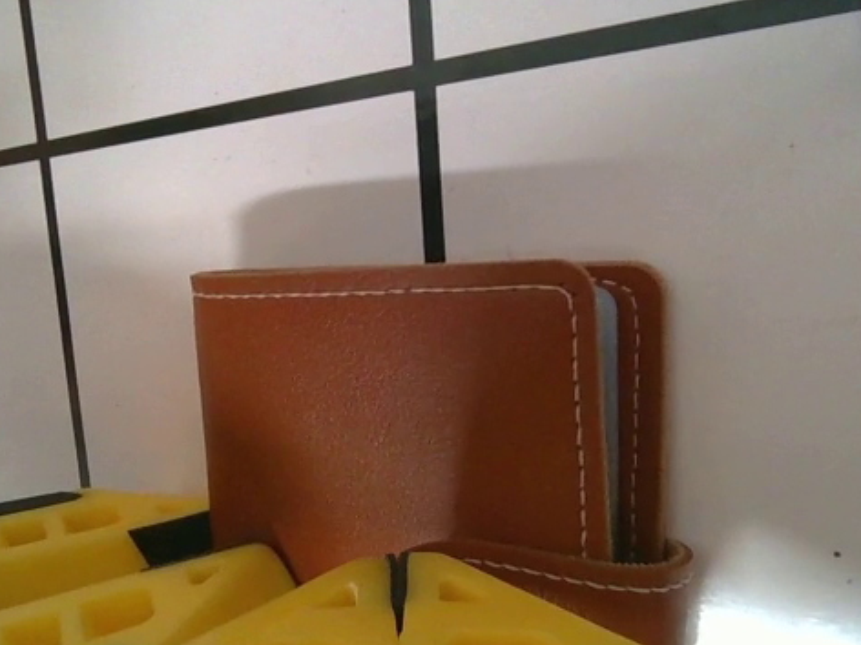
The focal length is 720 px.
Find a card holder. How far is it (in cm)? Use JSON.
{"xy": [394, 409], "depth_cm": 10.2}
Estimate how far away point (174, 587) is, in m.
0.113
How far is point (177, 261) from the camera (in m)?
0.150
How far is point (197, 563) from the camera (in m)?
0.121
